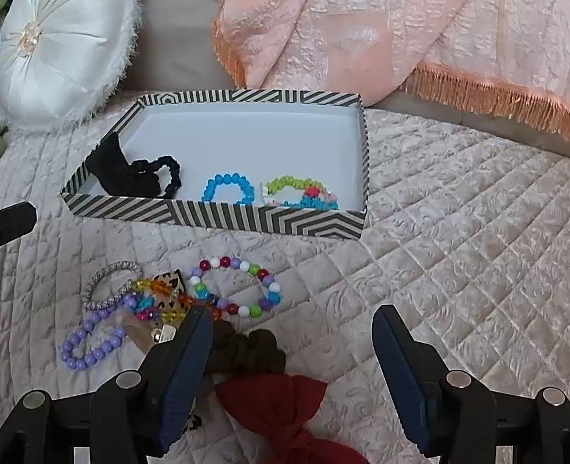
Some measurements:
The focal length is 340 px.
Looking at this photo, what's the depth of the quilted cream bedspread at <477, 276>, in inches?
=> I'd say 10.7 in.
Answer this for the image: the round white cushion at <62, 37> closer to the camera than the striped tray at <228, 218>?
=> no
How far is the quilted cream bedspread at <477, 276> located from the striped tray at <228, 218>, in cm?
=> Around 23.4 cm.
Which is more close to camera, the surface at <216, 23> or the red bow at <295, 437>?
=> The red bow at <295, 437> sits closer.
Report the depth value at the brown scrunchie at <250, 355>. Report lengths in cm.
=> Depth: 20.5 cm.
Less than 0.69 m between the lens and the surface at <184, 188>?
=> yes
